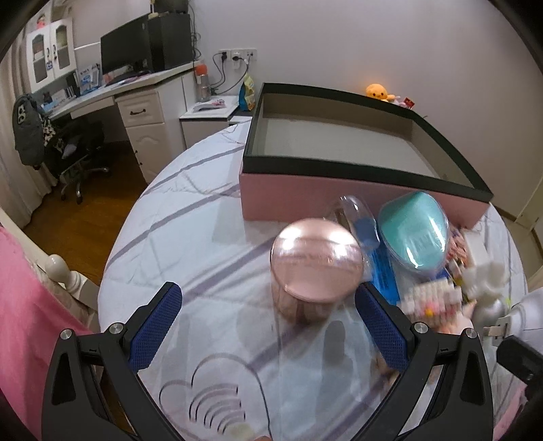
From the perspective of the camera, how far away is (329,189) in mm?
152

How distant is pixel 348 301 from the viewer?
0.125 metres

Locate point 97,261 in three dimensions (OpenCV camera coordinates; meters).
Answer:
(-0.955, 0.217, 0.878)

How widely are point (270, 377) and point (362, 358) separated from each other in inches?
2.24

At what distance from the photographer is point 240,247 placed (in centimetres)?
15.0

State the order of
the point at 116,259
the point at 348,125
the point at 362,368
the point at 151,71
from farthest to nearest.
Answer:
1. the point at 151,71
2. the point at 348,125
3. the point at 116,259
4. the point at 362,368

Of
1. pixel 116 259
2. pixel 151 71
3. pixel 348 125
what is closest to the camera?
pixel 116 259

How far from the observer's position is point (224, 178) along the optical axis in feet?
0.661

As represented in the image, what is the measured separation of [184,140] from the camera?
3.706 ft

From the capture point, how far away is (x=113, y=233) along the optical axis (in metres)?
1.006

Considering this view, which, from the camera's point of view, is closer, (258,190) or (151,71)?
(258,190)

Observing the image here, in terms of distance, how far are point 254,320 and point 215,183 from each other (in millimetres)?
134

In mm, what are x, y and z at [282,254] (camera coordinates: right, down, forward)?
(7, 14, 96)

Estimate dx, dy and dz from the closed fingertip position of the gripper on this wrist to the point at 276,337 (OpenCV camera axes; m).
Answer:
(0.006, 0.032, -0.021)

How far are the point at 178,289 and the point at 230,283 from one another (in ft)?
0.125

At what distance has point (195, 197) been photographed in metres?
0.182

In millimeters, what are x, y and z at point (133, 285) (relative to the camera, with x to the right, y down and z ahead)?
(-96, 45, 124)

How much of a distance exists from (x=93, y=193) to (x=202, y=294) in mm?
1753

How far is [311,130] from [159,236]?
0.246 m

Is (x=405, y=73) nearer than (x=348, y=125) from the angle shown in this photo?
No

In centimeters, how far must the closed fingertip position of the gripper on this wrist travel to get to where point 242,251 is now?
2.8

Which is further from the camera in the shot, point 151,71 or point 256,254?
point 151,71

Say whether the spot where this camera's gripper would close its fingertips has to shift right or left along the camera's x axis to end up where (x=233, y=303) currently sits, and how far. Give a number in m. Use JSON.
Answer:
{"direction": "left", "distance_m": 0.020}

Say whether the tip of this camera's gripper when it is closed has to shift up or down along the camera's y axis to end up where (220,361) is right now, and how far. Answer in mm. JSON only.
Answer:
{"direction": "down", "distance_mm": 43}

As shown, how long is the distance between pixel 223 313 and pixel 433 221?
0.508ft

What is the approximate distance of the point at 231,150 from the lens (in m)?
0.239

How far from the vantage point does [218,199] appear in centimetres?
18.2
